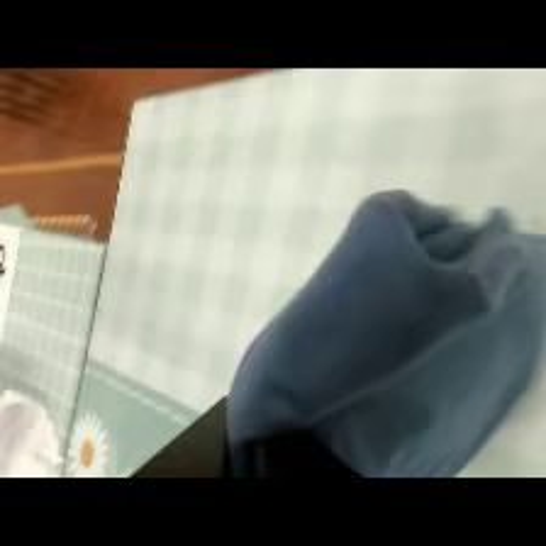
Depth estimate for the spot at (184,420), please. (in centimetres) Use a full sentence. From the lens, the spot at (184,420) is about 68.1 cm away.
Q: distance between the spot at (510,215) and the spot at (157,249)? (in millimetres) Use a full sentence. As the crow flies, the spot at (510,215) to the spot at (157,249) is 466 mm.
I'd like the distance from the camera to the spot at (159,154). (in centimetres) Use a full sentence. The spot at (159,154) sits 76.7 cm from the camera.
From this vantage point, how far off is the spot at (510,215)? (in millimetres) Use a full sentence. Looking through the camera, the spot at (510,215) is about 395 mm away.
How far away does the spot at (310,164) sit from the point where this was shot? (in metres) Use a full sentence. The distance between the lens and the spot at (310,164) is 0.547 m.
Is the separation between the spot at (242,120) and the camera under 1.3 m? Yes
